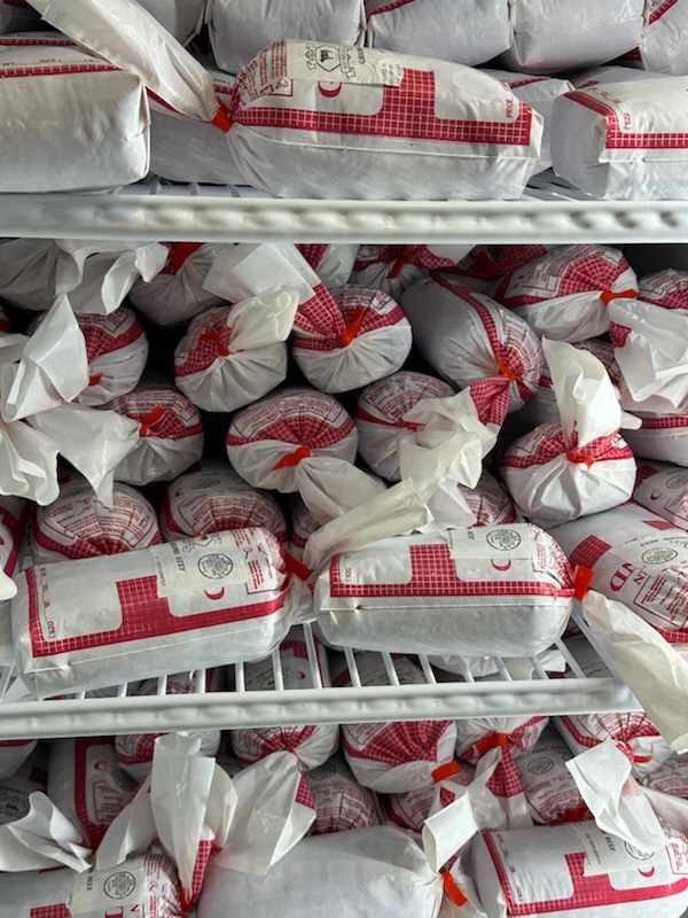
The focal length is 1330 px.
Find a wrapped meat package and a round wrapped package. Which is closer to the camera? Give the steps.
Wrapped meat package: pixel (377, 126), depth ≈ 82.3 cm
Round wrapped package: pixel (450, 592), depth ≈ 91.3 cm
Compare the depths: 82.3 < 91.3
Closer to the camera: wrapped meat package
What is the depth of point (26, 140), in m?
0.773
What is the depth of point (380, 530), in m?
0.926
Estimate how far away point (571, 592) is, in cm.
93.9
